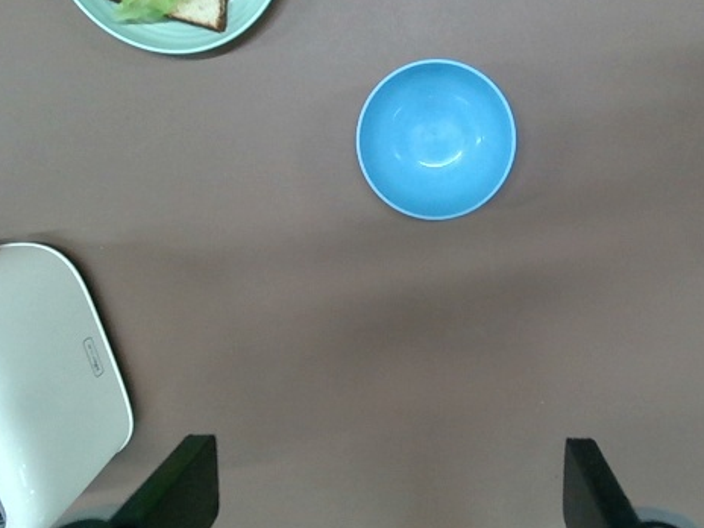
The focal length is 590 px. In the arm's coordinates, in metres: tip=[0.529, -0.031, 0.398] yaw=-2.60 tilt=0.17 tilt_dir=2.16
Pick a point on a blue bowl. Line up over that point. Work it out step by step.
Blue bowl: at (434, 134)
Spot straight below the gripper: (415, 189)
Error right in the picture ~ 0.019 m
Error up in the picture ~ 0.049 m
Picture right, in the arm's axes = (cos(yaw), sin(yaw)) = (cos(-2.60), sin(-2.60)) = (-0.857, -0.516)
Picture up, in the arm's axes = (-sin(yaw), cos(yaw)) = (0.516, -0.857)
Move = error right * picture right + error up * picture up = 0.019 * (-0.857, -0.516) + 0.049 * (0.516, -0.857) = (0.009, -0.052) m
Goal = tip + move = (0.529, -0.031) + (0.009, -0.052) = (0.538, -0.083) m
Distance to move = sqrt(0.009**2 + (-0.052)**2) = 0.053 m
Already lined up (within 0.02 m)? 0.053 >= 0.02, so no
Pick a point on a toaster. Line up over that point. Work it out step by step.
Toaster: at (37, 414)
Spot straight below the gripper: (415, 189)
Error right in the picture ~ -0.310 m
Error up in the picture ~ -0.157 m
Picture right, in the arm's axes = (cos(yaw), sin(yaw)) = (cos(-2.60), sin(-2.60)) = (-0.857, -0.516)
Picture up, in the arm's axes = (-sin(yaw), cos(yaw)) = (0.516, -0.857)
Move = error right * picture right + error up * picture up = -0.310 * (-0.857, -0.516) + (-0.157) * (0.516, -0.857) = (0.185, 0.295) m
Goal = tip + move = (0.529, -0.031) + (0.185, 0.295) = (0.714, 0.264) m
Distance to move = sqrt(0.185**2 + 0.295**2) = 0.348 m
Already lined up (within 0.02 m)? 0.348 >= 0.02, so no
